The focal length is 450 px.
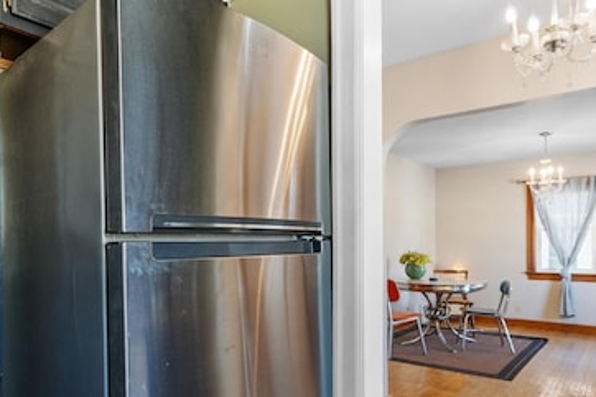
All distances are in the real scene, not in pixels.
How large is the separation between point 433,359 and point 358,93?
4.52m

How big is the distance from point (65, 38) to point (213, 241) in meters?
0.54

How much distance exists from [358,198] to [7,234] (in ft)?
3.29

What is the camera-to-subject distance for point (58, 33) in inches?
38.3

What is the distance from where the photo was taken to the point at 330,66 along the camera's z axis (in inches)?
60.1

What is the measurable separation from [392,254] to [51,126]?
636 centimetres

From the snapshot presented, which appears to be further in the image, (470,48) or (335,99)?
(470,48)

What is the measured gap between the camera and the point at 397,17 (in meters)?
3.24

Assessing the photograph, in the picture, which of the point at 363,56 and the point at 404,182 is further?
the point at 404,182

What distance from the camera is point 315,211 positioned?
133cm

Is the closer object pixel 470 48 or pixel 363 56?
pixel 363 56

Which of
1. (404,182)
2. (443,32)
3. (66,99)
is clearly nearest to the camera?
(66,99)

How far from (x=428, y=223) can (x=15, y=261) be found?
775cm

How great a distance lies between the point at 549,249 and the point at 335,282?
7.29 metres

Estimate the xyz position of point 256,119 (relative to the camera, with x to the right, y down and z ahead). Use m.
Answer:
(-0.11, -0.18, 1.11)

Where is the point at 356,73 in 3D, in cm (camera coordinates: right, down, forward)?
(16, -37, 147)

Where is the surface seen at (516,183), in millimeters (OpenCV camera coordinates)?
(3331, -171, 7877)

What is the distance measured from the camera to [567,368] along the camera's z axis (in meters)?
5.13

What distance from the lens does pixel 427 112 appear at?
3807 mm

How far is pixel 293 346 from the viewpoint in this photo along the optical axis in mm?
1151

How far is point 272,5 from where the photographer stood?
1744 mm

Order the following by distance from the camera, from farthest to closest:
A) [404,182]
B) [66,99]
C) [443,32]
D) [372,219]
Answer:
[404,182]
[443,32]
[372,219]
[66,99]

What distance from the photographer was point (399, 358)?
5265 millimetres
